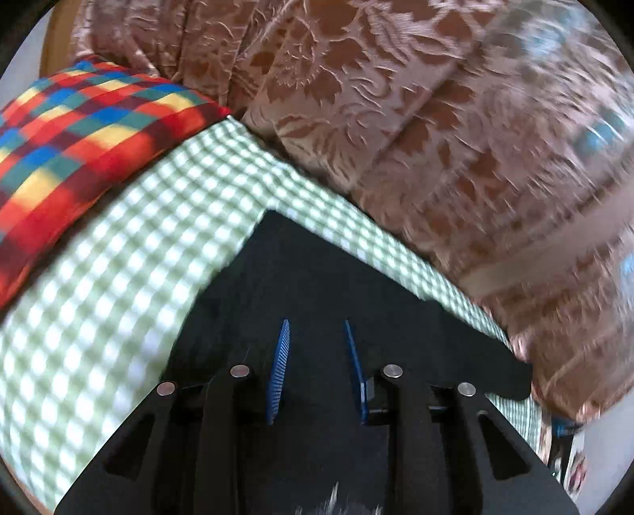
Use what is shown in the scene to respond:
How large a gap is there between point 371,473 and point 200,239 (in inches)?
11.06

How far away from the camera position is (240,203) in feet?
0.900

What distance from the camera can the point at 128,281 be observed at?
0.162m

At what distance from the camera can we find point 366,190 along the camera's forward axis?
0.397 metres

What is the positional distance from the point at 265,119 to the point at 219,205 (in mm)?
189

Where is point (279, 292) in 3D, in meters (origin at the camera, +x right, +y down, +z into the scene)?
(-0.035, 0.033, 0.229)

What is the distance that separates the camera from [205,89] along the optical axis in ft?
1.040

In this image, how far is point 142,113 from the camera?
7.36 inches

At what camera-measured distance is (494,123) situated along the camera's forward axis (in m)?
0.228

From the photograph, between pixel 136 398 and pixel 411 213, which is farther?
pixel 411 213

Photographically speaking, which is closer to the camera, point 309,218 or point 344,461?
point 344,461

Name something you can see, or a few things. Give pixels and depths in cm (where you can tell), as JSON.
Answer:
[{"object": "black pants", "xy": [300, 273], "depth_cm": 25.3}, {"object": "bright plaid pillow", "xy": [77, 149]}, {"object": "sheet", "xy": [116, 297], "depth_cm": 14.9}]

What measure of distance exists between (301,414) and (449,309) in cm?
33.0

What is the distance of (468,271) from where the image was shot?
0.460 metres

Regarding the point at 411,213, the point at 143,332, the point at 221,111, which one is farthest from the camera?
the point at 411,213

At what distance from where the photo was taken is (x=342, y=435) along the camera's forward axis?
0.172 meters

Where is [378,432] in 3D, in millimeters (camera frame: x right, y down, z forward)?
(59, 166, 186)

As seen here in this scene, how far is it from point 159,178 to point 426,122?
0.339 m
